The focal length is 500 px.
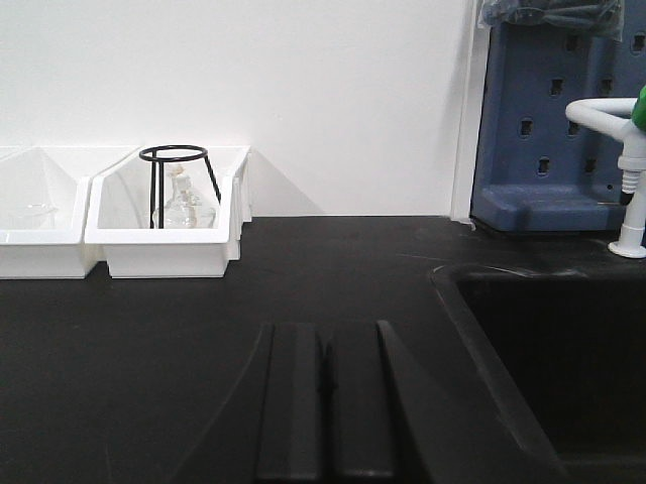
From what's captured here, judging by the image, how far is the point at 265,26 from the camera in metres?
0.69

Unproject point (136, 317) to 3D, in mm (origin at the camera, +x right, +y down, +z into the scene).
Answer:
(-183, 92, 499)

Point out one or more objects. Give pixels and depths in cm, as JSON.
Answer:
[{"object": "white tap", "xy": [618, 132], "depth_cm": 46.3}, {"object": "dark sink", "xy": [545, 334], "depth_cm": 60.7}, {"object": "blue pegboard", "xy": [555, 112], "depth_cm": 70.6}]

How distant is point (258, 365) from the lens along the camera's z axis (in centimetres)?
9.7

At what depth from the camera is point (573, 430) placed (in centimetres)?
65.8

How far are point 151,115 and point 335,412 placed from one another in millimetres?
713

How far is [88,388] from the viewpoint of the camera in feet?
1.31

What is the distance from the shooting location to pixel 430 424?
76 millimetres

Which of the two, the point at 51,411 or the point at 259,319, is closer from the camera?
the point at 51,411

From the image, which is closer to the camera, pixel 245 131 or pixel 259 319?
pixel 259 319

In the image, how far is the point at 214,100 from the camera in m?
0.72

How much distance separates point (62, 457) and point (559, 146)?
27.53 inches

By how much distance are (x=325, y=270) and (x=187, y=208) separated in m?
0.19

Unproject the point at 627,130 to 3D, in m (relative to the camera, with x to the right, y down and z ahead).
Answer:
(0.272, -0.084, 0.448)

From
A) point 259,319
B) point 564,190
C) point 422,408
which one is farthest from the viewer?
point 564,190

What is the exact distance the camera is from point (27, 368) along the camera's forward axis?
0.42 metres

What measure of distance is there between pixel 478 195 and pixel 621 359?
0.916 ft

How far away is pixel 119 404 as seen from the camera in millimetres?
381
